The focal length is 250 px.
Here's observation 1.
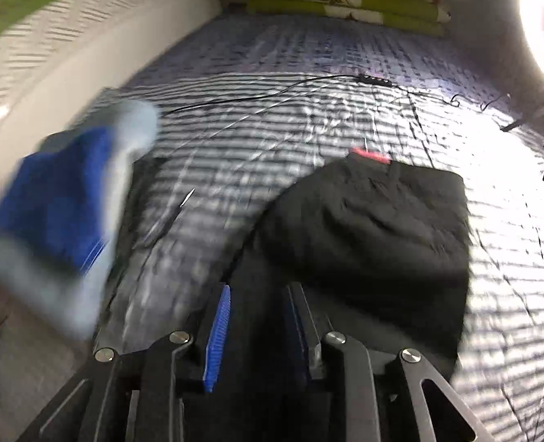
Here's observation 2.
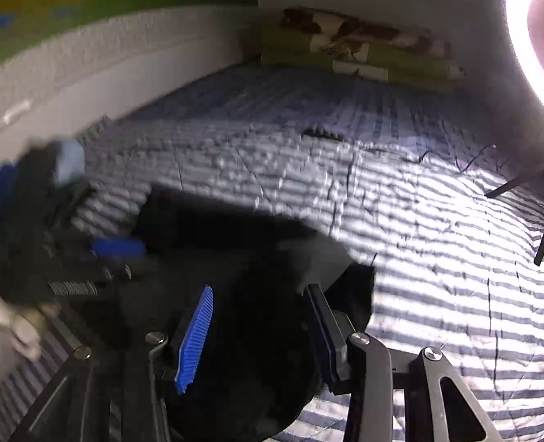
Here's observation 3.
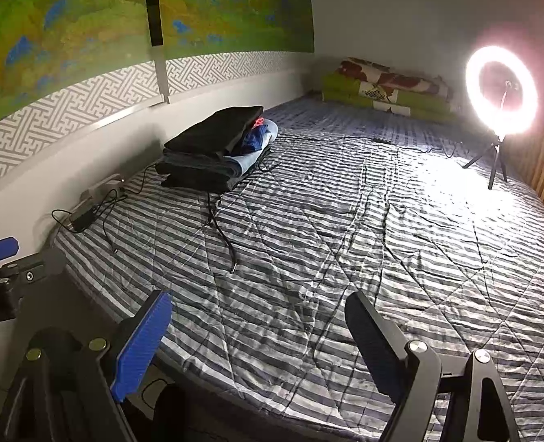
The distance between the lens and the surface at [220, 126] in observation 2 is 485 mm.
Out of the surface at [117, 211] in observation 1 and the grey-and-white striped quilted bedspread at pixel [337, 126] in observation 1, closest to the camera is the surface at [117, 211] in observation 1.
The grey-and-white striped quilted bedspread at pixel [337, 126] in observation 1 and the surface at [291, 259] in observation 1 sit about 259 mm from each other.
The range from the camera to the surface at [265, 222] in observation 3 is 494 mm.
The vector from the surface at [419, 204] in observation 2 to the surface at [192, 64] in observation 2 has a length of 1019 mm.
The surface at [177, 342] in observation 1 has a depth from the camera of 70 mm.
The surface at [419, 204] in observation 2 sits 291 mm from the camera.
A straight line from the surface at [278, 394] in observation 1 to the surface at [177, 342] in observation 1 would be 149 mm long.
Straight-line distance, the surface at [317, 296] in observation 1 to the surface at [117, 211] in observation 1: 202 mm.
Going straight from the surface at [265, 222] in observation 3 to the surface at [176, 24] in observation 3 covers 754 mm.
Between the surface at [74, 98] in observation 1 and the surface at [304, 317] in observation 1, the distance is 678 mm.
